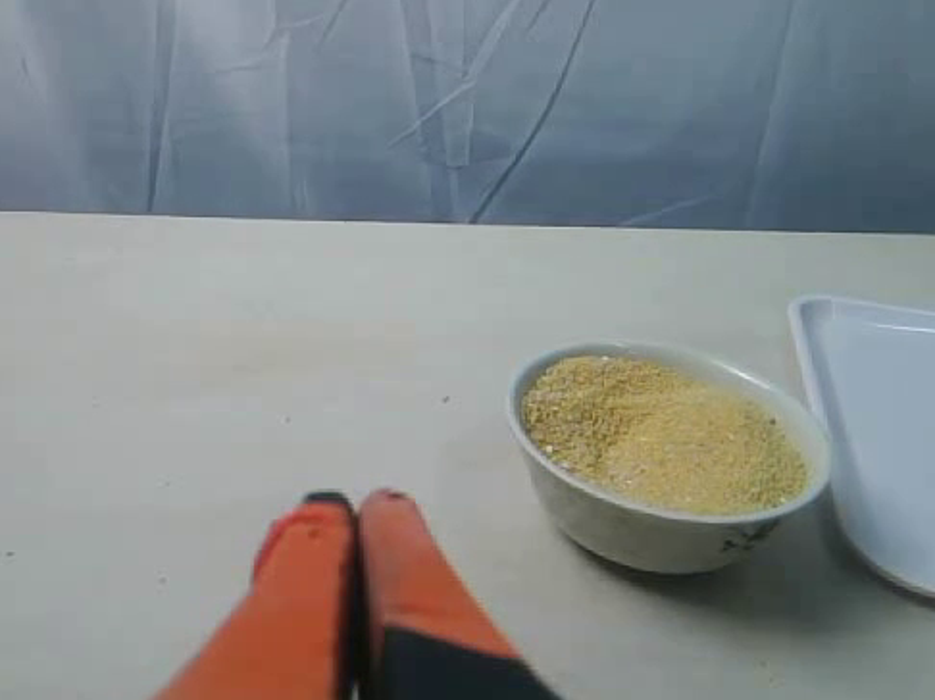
Input: Should the jaws be shifted right to match up with the bowl @ (643, 524)? (yes/no)
Output: Yes
Input: Suppose you drive the end effector forward by 16 cm. Would you still come up short of the bowl @ (643, 524)? (yes/no)
Output: Yes
